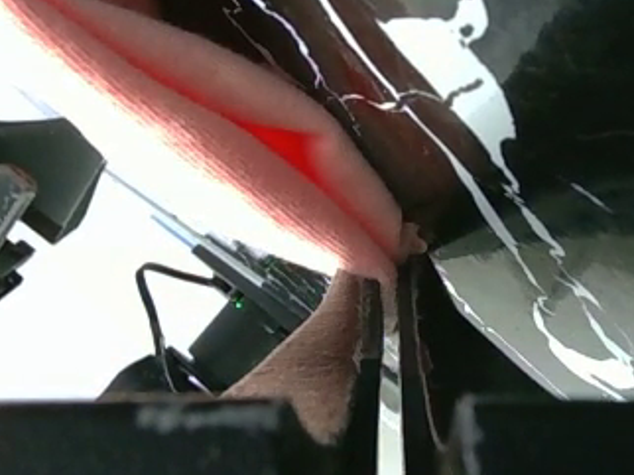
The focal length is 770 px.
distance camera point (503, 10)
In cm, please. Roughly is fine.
6

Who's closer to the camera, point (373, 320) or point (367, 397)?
point (367, 397)

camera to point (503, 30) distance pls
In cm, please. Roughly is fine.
6

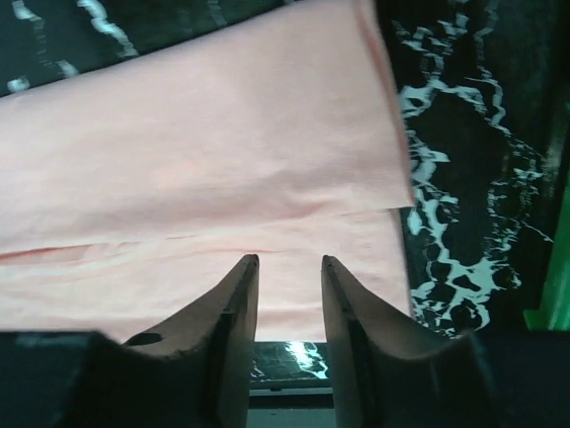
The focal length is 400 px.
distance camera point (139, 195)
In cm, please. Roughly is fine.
26

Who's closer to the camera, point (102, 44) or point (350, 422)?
point (350, 422)

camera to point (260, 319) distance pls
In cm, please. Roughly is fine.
30

